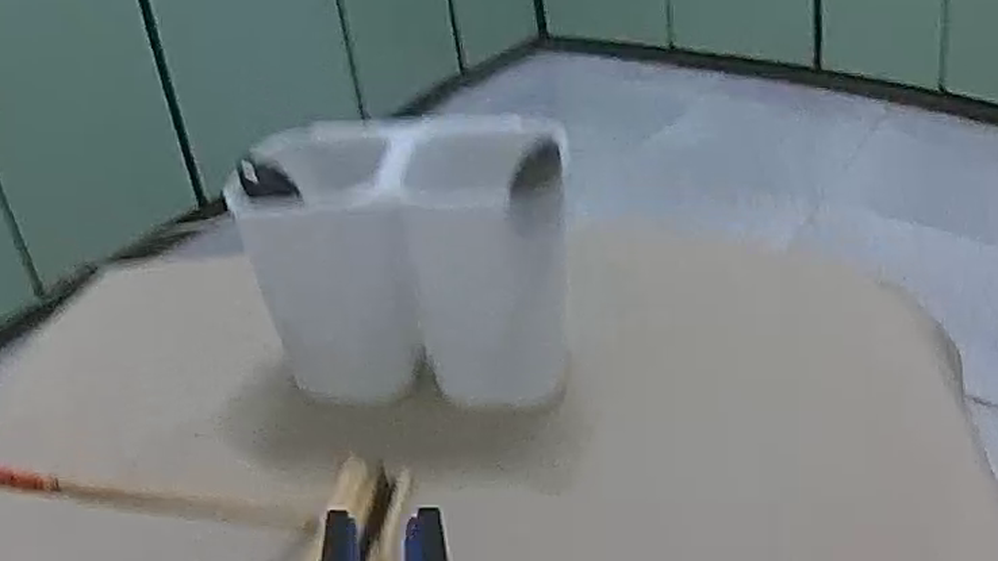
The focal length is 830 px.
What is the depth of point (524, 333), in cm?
36.2
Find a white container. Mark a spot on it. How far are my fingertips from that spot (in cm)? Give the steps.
Where the fingertips would meet: pixel (387, 550), depth ≈ 12.9 cm
White container: pixel (487, 250), depth ≈ 33.3 cm
Forward = object depth - fingertip depth = 33.3 - 12.9 = 20.4 cm
Right of the fingertips ≈ 4.2 cm
Down from the fingertips ≈ -6.5 cm
Straight-line distance = √(forward² + right² + down²) = √(20.4² + 4.2² + (-6.5)²) = 21.8 cm
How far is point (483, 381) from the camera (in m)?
0.39
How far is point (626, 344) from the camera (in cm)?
41.5
